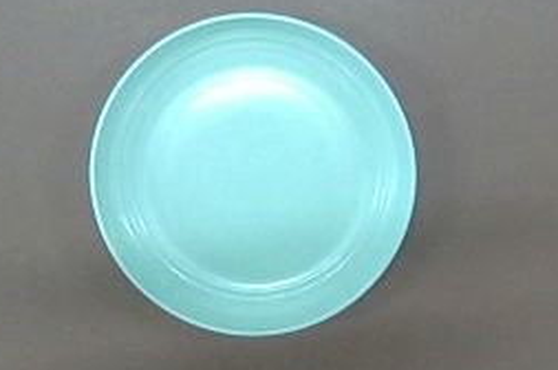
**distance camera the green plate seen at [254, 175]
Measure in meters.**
0.53 meters

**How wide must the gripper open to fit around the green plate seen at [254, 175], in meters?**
0.20 meters

